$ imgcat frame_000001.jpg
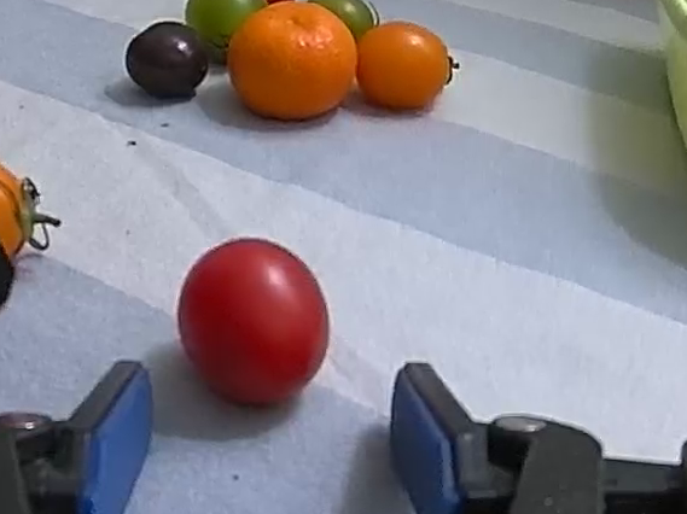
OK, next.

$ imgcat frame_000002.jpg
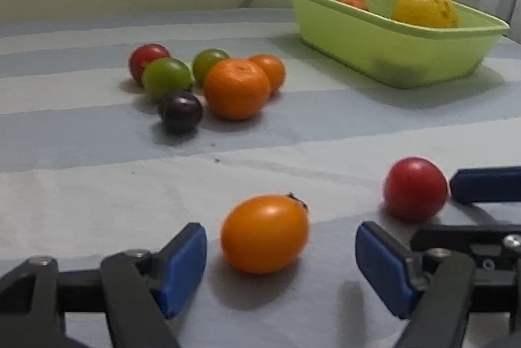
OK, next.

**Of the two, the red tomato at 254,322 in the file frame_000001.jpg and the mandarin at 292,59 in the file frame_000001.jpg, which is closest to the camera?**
The red tomato.

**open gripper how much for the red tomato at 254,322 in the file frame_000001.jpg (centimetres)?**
2.8 centimeters.

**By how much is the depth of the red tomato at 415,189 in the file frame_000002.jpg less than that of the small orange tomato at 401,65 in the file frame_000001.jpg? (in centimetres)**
9.1 centimeters.

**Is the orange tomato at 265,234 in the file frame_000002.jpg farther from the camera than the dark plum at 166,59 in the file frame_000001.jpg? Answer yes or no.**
No.

